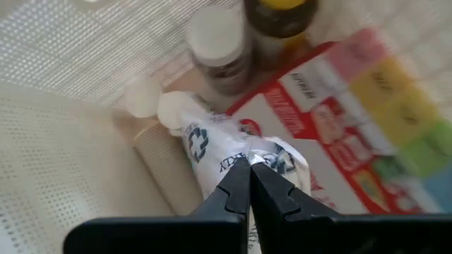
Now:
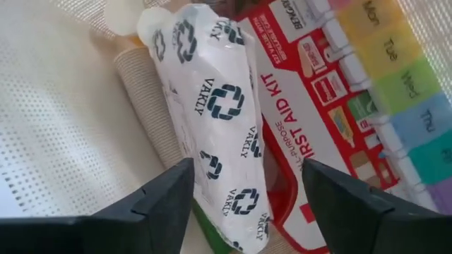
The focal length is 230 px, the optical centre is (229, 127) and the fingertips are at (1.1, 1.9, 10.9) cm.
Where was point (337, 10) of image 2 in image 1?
[348, 83]
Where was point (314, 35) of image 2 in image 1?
[327, 103]
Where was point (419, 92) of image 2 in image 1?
[446, 153]
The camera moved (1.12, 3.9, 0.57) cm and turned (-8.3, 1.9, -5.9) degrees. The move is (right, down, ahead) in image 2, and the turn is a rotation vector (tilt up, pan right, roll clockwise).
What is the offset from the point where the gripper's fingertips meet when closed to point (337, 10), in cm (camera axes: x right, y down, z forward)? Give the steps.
Match in image 1: (348, 83)
Lens distortion: small
Without the rotation = (348, 83) rotated by (8.3, -1.9, 5.9) degrees = (348, 61)
Shift in y = 61 - 10 = 51 px
Pixels from centre = 61 - 127 = -66 px
Depth = (focal length * move down - pixels from centre * move ahead) / shift = (230 * 3.9 - (-66) * 0.57) / 51 = (897 - (-37.62)) / 51 = 934.62 / 51 = 18.3 cm
Right of the camera = (x - centre x) * depth / focal length = (337 - 229) * 18.3 / 230 = 8.6 cm
Down from the camera = (y - centre y) * depth / focal length = (10 - 127) * 18.3 / 230 = -9.3 cm
Offset = (right, down, depth) - fingertips = (8.6, -9.3, 18.3) - (1.1, 1.9, 10.9) = (7.5, -11.2, 7.4) cm
Would the fingertips close on that exact spot? no
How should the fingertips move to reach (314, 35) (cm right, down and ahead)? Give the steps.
Match in image 1: (327, 103)
Lens distortion: small
Without the rotation = (327, 103) rotated by (8.3, -1.9, 5.9) degrees = (324, 79)
Shift in y = 79 - 35 = 44 px
Pixels from centre = 79 - 127 = -48 px
Depth = (focal length * move down - pixels from centre * move ahead) / shift = (230 * 3.9 - (-48) * 0.57) / 44 = (897 - (-27.36)) / 44 = 924.36 / 44 = 21.0 cm
Right of the camera = (x - centre x) * depth / focal length = (314 - 229) * 21.0 / 230 = 7.8 cm
Down from the camera = (y - centre y) * depth / focal length = (35 - 127) * 21.0 / 230 = -8.4 cm
Offset = (right, down, depth) - fingertips = (7.8, -8.4, 21.0) - (1.1, 1.9, 10.9) = (6.7, -10.3, 10.1) cm
Would the fingertips close on that exact spot? no
